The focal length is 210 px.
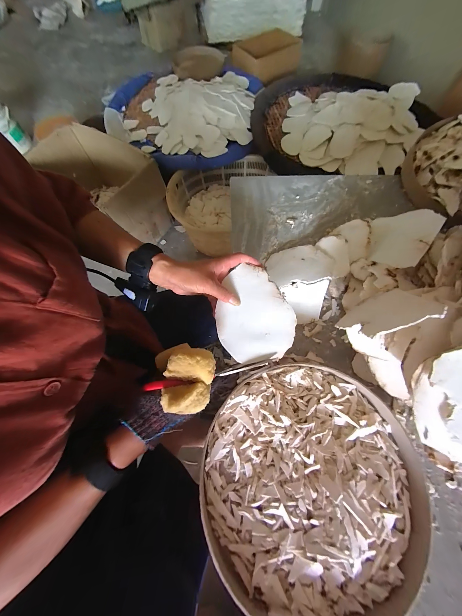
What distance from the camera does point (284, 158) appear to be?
3.188ft

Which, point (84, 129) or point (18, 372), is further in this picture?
point (84, 129)

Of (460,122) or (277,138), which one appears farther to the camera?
(277,138)

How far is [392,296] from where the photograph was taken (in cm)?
30.3

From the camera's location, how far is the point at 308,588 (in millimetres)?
258

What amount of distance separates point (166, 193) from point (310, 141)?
26.80 inches

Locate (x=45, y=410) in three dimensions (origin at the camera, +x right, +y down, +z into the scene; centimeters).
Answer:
(-16.6, 9.2, 18.6)

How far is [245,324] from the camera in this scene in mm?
322

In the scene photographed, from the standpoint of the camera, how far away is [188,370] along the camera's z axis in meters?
0.250

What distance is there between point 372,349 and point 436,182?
46.3cm

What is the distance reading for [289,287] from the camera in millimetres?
411

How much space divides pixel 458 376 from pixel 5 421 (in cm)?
42.0

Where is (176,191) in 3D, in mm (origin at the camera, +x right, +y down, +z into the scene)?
(-266, -565, 1006)

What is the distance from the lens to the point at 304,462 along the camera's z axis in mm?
304

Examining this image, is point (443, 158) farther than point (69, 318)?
Yes

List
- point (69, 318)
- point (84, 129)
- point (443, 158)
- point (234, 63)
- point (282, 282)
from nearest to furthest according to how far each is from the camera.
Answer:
point (69, 318) → point (282, 282) → point (443, 158) → point (84, 129) → point (234, 63)

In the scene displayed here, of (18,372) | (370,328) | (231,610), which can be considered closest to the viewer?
(18,372)

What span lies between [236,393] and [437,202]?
602 mm

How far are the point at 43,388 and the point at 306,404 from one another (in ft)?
1.117

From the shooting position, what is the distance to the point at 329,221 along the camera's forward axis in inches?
19.25

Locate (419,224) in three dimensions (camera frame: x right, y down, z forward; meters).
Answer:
(0.357, -0.157, 0.391)

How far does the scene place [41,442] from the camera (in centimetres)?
17.9

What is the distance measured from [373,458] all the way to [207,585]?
2.396 feet
